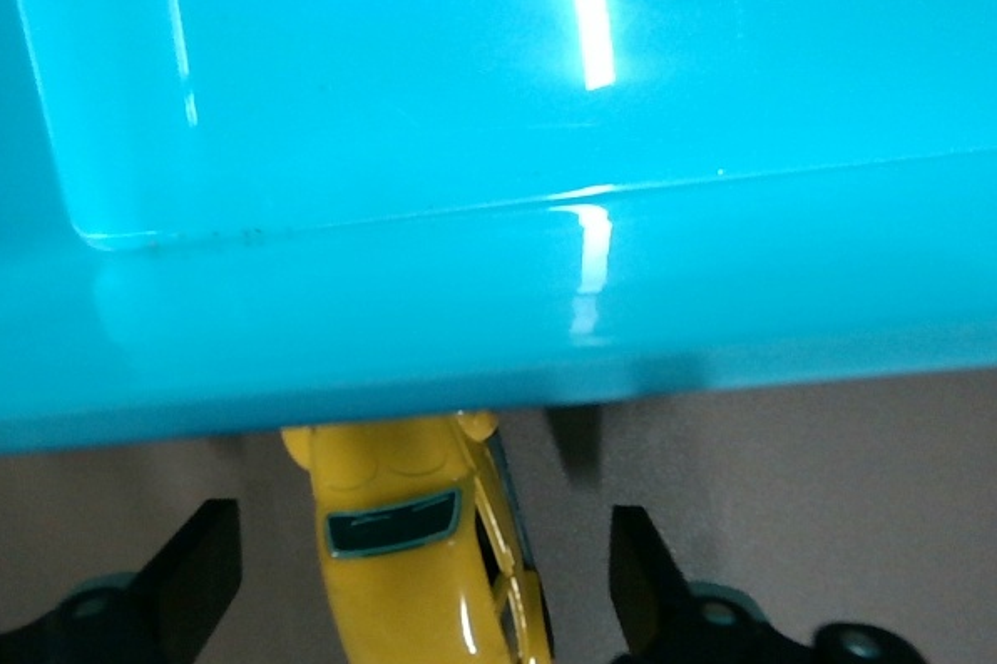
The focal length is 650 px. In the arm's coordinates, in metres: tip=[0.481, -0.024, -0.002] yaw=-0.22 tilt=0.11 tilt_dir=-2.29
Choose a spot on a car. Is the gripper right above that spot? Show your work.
Car: at (429, 559)
Going straight down, the gripper lands at: (426, 543)
Offset right in the picture ≈ 0.004 m
Offset up in the picture ≈ 0.013 m, ignoring height (the point only appears below the landing spot because of the viewpoint)
Picture right, in the arm's axes = (cos(yaw), sin(yaw)) = (cos(-0.22), sin(-0.22)) = (0.976, -0.218)
Picture up, in the arm's axes = (-sin(yaw), cos(yaw)) = (0.218, 0.976)
Move = offset right · picture right + offset up · picture up = 0.004 · (0.976, -0.218) + 0.013 · (0.218, 0.976) = (0.007, 0.012) m
Target = tip + move = (0.481, -0.024) + (0.007, 0.012) = (0.488, -0.012) m
Distance to move = √(0.007² + 0.012²) = 0.014 m
Lined up (within 0.02 m)? 0.014 < 0.02, so yes
